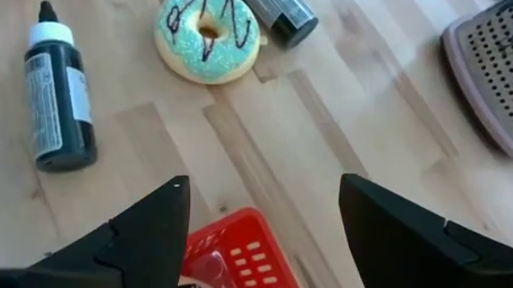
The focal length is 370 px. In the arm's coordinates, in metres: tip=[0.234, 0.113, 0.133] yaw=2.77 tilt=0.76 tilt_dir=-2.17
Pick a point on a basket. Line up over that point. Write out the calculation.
Basket: at (246, 269)
Where the gripper would land: (221, 229)
Gap right in the image ≈ 0.021 m
Gap up in the image ≈ -0.020 m
Image right, in the arm's axes = (cos(yaw), sin(yaw)) = (cos(2.77), sin(2.77)) = (-0.932, 0.363)
Image up, in the arm's axes = (-sin(yaw), cos(yaw)) = (-0.363, -0.932)
Move = gap right · image right + gap up · image up = 0.021 · (-0.932, 0.363) + (-0.020) · (-0.363, -0.932) = (-0.012, 0.026) m
Target = tip + move = (0.234, 0.113) + (-0.012, 0.026) = (0.222, 0.139) m
Length of the move = √((-0.012)² + 0.026²) = 0.029 m
Already lined up (within 0.02 m)? 0.029 ≥ 0.02, so no
